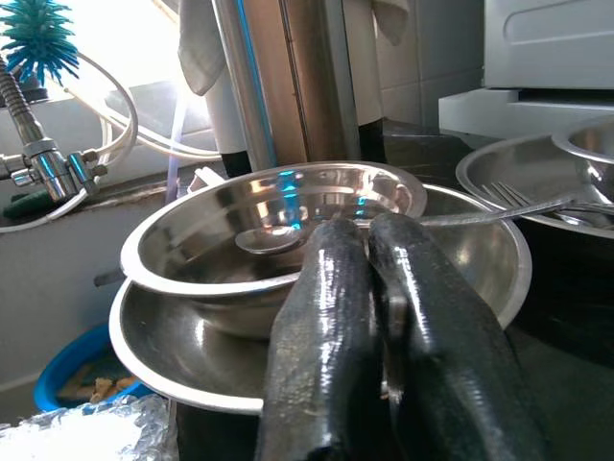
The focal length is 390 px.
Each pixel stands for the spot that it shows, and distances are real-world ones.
the spot at (293, 254)–the spot at (503, 127) distance:
14.4 inches.
the spot at (446, 278)–the spot at (582, 182) distance:
8.0 inches.
the spot at (287, 184)–the spot at (248, 272) distance:
2.3 inches.
measured depth of the spot at (503, 127):
17.6 inches.
the spot at (287, 184) z-depth:
9.0 inches.
estimated depth of the spot at (248, 272):
8.1 inches.
measured depth of the spot at (446, 278):
2.6 inches.
